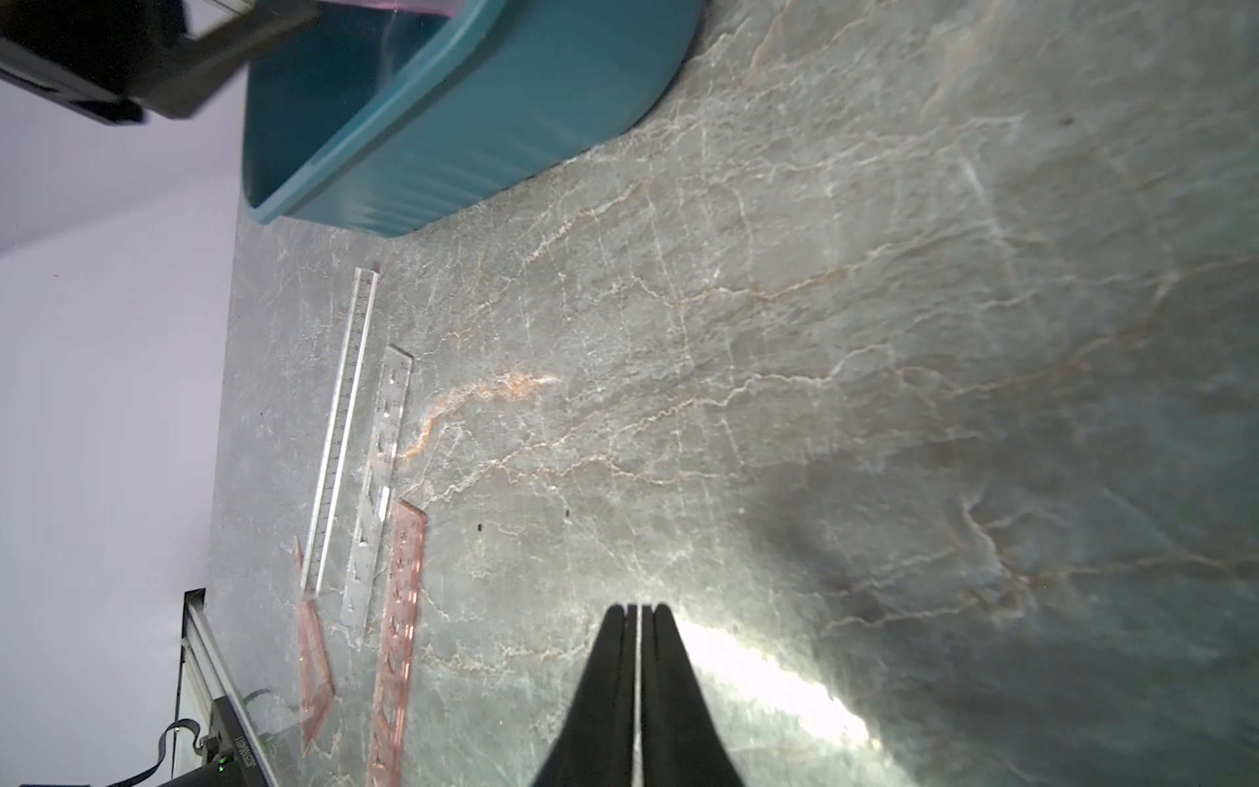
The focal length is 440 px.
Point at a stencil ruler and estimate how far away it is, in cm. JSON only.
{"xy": [364, 277], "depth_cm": 28.2}
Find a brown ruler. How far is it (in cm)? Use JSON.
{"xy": [408, 517], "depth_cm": 22.9}
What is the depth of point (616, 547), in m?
0.146
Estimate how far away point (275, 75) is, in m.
0.209
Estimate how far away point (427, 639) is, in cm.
21.3
